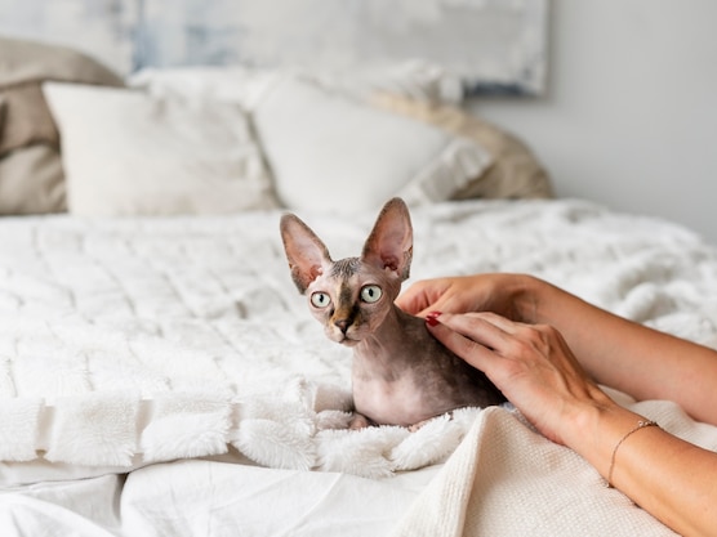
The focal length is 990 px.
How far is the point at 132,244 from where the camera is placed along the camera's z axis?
190cm

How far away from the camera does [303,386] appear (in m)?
1.03

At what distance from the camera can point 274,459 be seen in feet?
2.93

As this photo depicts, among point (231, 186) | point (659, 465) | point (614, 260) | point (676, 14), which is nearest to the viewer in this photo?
point (659, 465)

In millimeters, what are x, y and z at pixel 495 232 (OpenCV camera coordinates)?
(305, -80, 2194)

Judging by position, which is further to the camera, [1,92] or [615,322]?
[1,92]

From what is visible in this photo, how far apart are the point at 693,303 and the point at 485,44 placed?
187cm

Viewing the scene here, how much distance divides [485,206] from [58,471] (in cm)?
177

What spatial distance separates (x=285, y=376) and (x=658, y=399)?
17.2 inches

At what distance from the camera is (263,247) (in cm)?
191

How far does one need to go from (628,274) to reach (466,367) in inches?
33.4

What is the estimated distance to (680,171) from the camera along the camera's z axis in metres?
3.77

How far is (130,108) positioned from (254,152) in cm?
33

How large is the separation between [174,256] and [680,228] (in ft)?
4.47

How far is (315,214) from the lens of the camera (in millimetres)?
2358

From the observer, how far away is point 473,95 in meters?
3.39

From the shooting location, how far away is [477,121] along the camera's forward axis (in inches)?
118

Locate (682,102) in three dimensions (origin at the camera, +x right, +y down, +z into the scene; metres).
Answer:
(1.22, -0.63, 3.72)

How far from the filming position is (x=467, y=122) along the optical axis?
2946 mm

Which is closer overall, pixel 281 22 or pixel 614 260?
pixel 614 260

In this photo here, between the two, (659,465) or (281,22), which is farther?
(281,22)

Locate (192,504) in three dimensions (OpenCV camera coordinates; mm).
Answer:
(-142, 202, 847)

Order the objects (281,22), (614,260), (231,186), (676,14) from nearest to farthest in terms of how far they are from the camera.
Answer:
(614,260) < (231,186) < (281,22) < (676,14)
